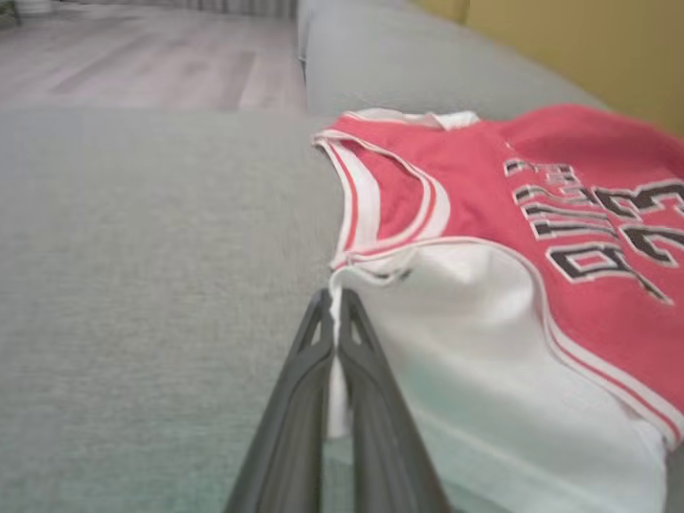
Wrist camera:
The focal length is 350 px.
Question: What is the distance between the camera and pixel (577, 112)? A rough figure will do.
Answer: Pixel (577, 112) sits about 12 in away.

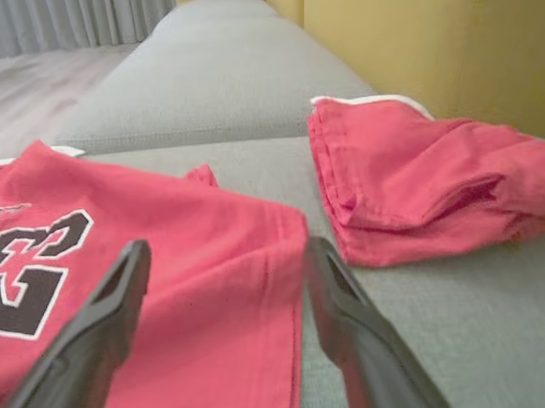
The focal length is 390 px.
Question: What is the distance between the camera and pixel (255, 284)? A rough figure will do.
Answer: Pixel (255, 284) sits about 8 in away.

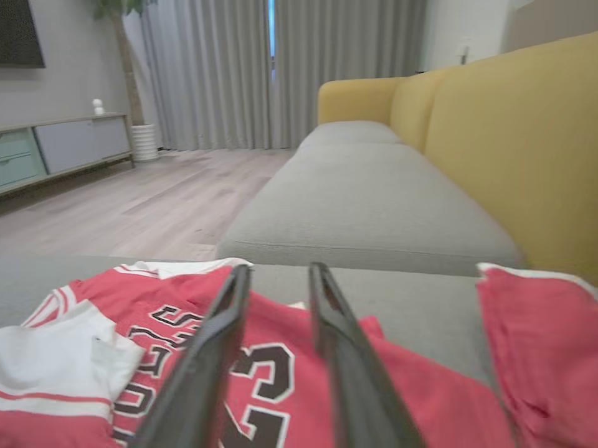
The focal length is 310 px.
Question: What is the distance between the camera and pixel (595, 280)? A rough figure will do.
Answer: Pixel (595, 280) sits about 18 in away.

